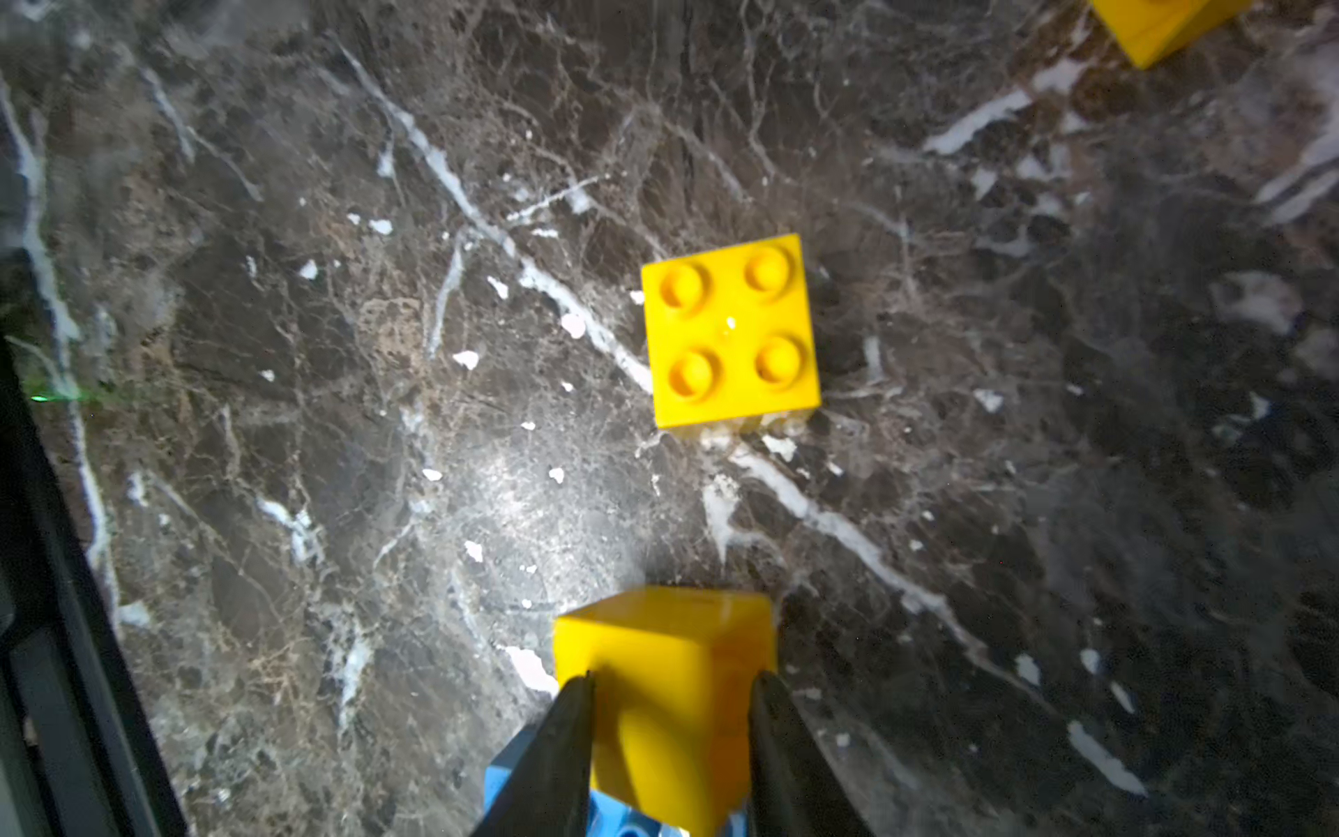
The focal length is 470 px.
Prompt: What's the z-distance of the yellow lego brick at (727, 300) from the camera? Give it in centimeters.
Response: 9.2 cm.

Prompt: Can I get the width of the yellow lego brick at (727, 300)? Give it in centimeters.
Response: 3.1 cm.

